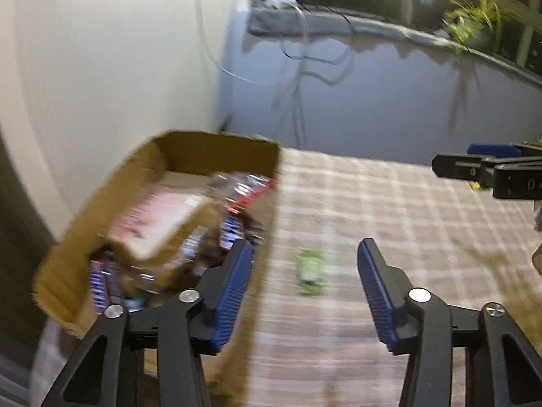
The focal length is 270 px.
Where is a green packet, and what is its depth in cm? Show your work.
Location: (310, 260)
Edges: (296, 272), (323, 272)
Size in pixels = 323 − 296 = 27 px
True size ≈ 2.5 cm
Depth = focal length × true size / size in pixels = 270 × 2.5 / 27 = 25.0 cm
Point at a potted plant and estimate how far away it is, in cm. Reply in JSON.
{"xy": [473, 26], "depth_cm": 56.2}
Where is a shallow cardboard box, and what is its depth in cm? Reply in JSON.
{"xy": [262, 157], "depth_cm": 30.7}
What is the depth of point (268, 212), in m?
0.289
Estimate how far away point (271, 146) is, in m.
0.298
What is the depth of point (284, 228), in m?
0.278
